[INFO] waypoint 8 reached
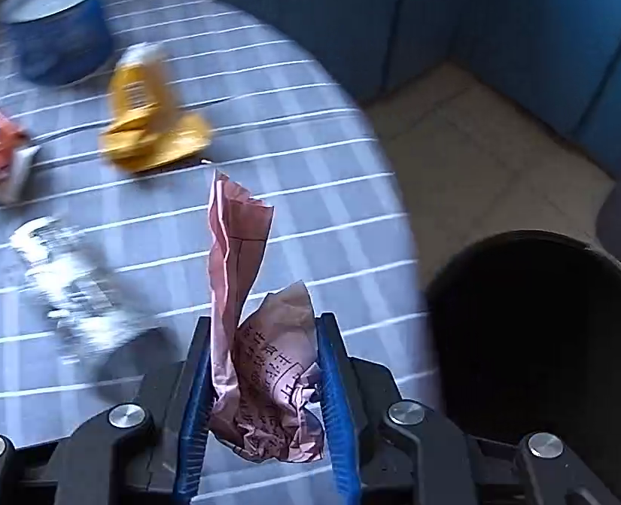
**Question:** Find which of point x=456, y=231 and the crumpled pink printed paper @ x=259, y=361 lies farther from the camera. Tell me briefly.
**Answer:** Point x=456, y=231 is further away.

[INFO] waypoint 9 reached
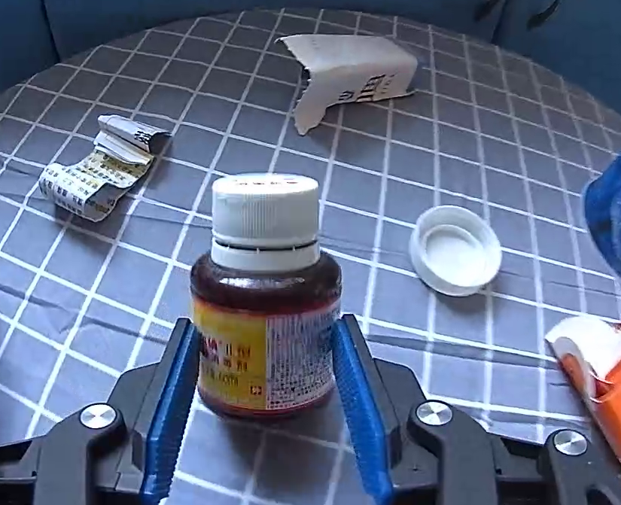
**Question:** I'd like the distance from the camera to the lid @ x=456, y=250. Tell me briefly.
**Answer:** Its depth is about 195 millimeters.

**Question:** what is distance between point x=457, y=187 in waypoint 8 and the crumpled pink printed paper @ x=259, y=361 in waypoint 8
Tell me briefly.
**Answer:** Roughly 1014 millimeters.

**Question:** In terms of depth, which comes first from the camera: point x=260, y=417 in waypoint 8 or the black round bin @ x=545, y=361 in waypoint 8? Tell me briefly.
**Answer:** Point x=260, y=417 in waypoint 8 is nearer the lens.

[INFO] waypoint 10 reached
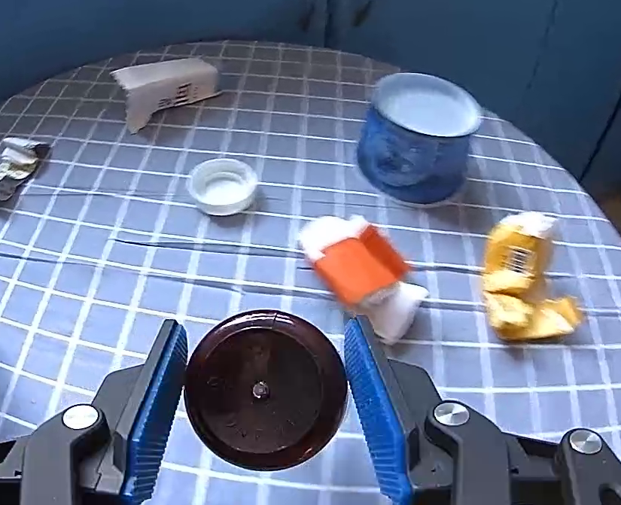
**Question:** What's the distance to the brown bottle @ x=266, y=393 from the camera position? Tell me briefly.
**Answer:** 107 millimeters from the camera.

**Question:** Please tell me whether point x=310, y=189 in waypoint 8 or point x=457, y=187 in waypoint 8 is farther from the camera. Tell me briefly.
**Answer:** Farther: point x=457, y=187 in waypoint 8

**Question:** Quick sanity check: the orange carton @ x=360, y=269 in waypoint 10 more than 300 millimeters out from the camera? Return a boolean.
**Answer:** false

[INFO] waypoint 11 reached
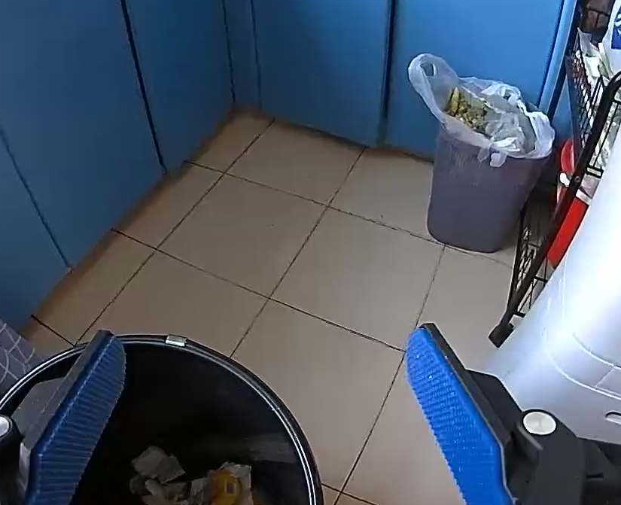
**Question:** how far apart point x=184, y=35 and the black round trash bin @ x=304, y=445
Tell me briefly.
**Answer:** approx 1006 millimeters

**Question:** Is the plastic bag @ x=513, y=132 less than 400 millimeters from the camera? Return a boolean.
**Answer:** false

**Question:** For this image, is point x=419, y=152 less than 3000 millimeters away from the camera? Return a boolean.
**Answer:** true

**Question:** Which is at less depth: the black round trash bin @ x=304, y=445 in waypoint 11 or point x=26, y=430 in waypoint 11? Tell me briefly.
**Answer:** That's point x=26, y=430 in waypoint 11.

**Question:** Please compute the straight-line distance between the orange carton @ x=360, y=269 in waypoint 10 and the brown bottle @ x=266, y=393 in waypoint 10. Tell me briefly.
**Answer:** approx 120 millimeters

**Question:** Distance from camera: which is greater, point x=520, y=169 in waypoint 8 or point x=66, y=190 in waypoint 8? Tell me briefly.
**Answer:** Probably point x=520, y=169 in waypoint 8.

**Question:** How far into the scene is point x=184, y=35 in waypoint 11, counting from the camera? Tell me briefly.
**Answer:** Looks like 978 millimeters.

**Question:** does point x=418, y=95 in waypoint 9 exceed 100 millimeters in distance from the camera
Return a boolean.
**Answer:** true

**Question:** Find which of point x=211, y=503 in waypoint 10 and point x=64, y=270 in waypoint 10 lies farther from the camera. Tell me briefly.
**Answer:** Point x=64, y=270 in waypoint 10 is farther.

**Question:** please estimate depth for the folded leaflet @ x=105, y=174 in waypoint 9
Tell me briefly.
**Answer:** Its depth is about 190 millimeters.

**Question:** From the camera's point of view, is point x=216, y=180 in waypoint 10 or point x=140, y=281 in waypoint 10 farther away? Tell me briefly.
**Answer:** Point x=216, y=180 in waypoint 10 is deeper.

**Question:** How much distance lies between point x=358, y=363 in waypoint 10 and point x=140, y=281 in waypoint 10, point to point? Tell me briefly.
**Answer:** ~172 millimeters

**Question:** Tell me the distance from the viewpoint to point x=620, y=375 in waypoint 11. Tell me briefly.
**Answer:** Looks like 430 millimeters.

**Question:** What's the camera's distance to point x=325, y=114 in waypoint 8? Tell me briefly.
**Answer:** The depth is 256 millimeters.

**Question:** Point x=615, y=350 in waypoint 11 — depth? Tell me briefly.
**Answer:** About 412 millimeters from the camera.

